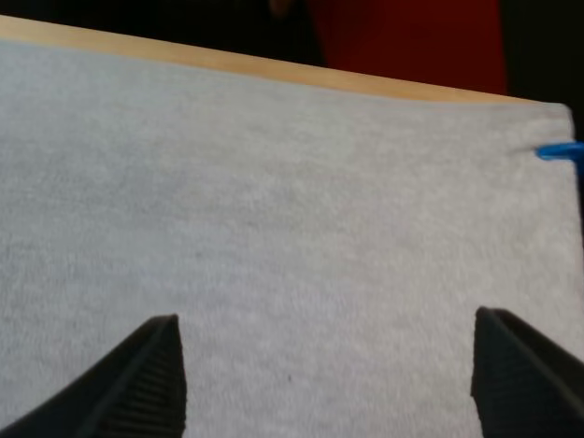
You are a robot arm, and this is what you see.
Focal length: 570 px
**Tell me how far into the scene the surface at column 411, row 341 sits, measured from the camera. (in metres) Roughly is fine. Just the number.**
0.45

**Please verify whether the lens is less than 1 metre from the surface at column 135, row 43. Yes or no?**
Yes.

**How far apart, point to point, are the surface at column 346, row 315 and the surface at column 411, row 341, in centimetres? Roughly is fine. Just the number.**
6

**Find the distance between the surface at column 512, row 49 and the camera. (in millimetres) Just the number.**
825

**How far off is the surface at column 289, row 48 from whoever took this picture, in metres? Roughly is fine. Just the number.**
0.78

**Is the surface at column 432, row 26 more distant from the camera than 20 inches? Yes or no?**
Yes.

